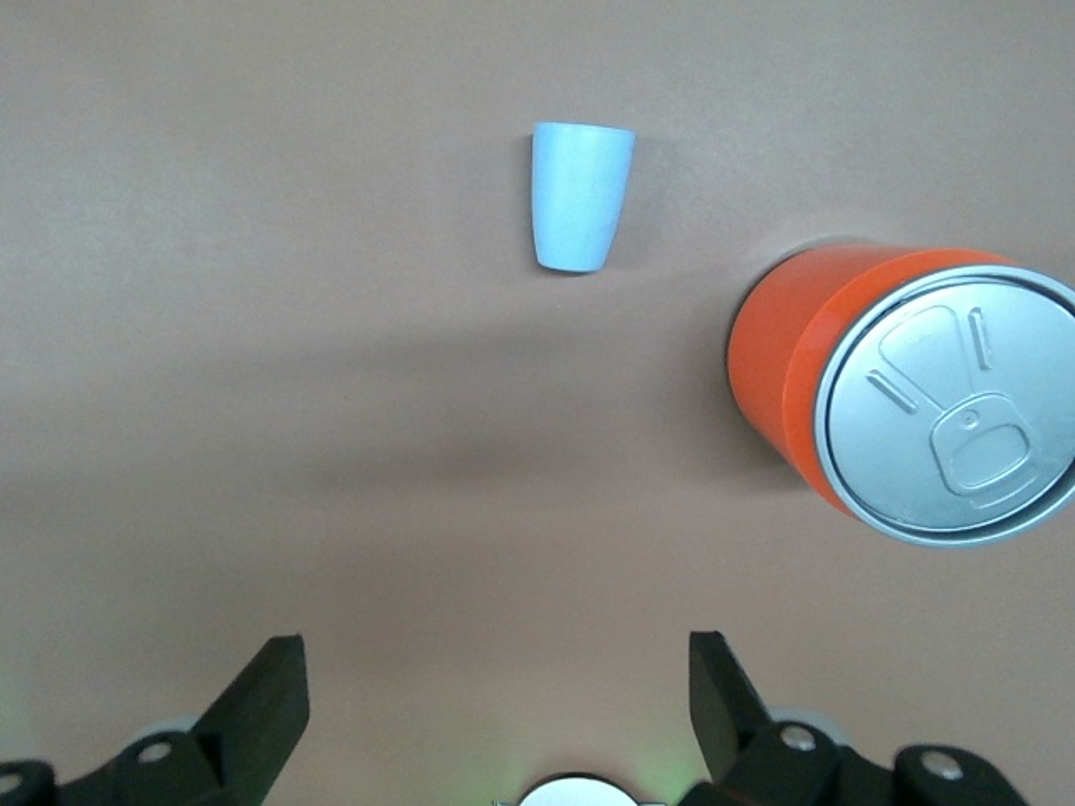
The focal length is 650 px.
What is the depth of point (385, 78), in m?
0.535
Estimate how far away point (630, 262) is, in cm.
55.9
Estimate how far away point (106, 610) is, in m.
0.691
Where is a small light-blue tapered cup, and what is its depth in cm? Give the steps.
Pixel: (580, 158)
Edges: (579, 271), (584, 125)
Span in pixels = √((584 − 579)² + (271 − 125)²) = 146 px
Physical span ≈ 10.9 cm
Depth = focal length × physical span / span in pixels = 650 × 10.9 / 146 = 48.5 cm
